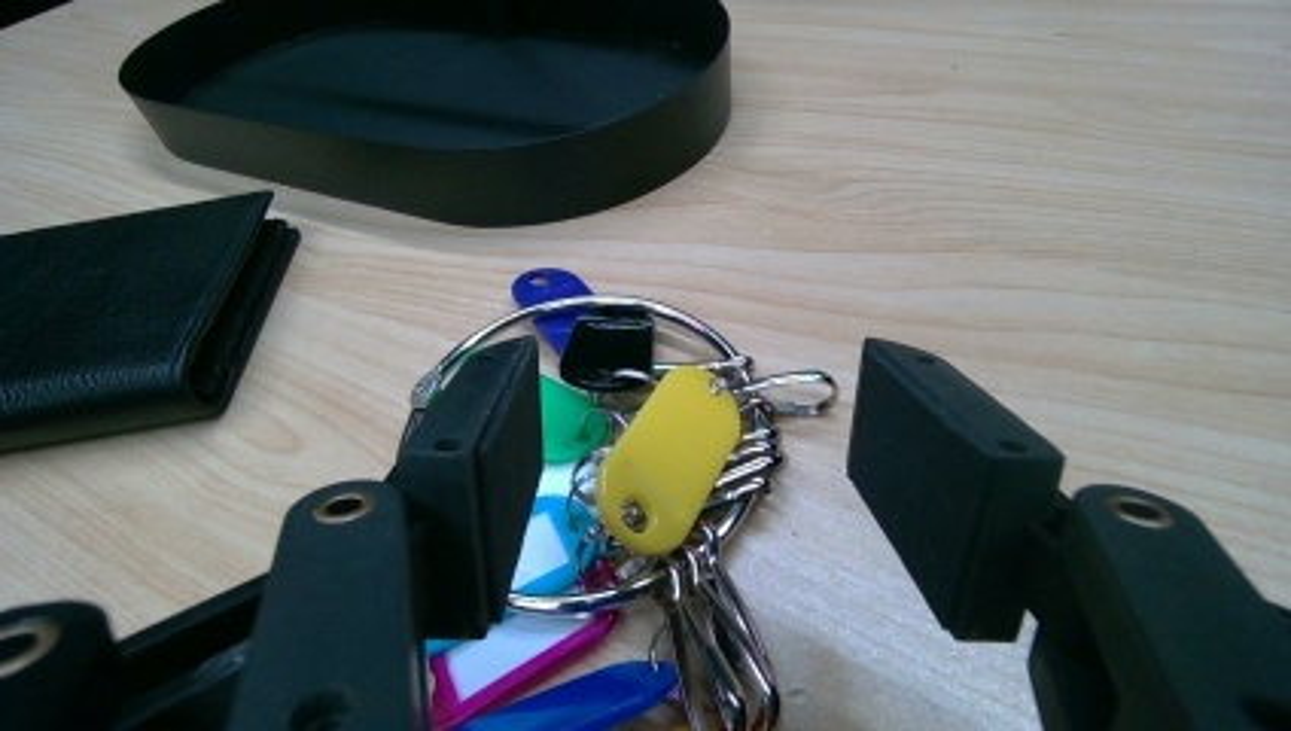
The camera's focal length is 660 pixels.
Check which of the yellow tag and the black tray is farther from the camera.
black tray
How wide should I open the fingers to get around the yellow tag, in meters?
0.021
